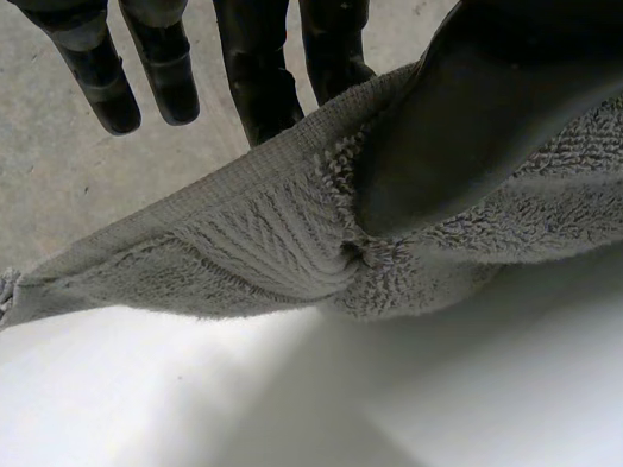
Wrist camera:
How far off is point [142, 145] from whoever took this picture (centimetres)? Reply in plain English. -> The z-distance from the camera to point [142, 145] is 63.8 centimetres.
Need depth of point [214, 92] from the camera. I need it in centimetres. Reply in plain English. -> The z-distance from the camera to point [214, 92] is 67.6 centimetres.
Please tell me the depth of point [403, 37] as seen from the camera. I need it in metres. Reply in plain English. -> Relative to the camera, point [403, 37] sits at a depth of 0.820 metres.
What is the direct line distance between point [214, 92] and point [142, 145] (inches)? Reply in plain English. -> The distance of point [214, 92] from point [142, 145] is about 5.1 inches.
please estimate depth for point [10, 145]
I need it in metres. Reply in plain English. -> Point [10, 145] appears at a camera distance of 0.566 metres.
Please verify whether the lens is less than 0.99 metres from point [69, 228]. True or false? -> True.
